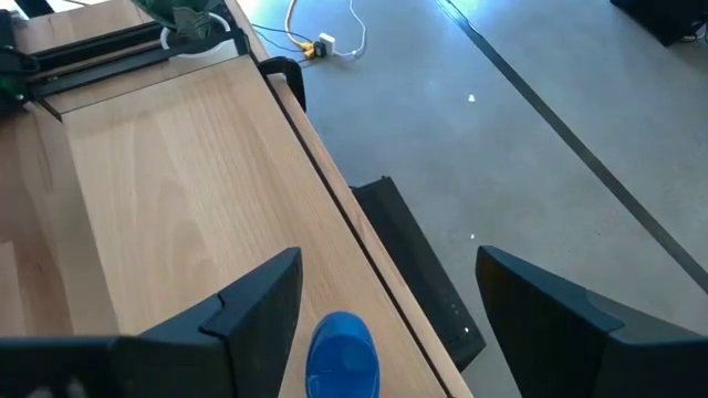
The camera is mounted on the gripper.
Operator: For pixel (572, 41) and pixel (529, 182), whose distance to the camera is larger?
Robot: pixel (572, 41)
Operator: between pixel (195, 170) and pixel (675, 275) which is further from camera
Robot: pixel (675, 275)
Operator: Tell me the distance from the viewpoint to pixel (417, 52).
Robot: 1.88 meters
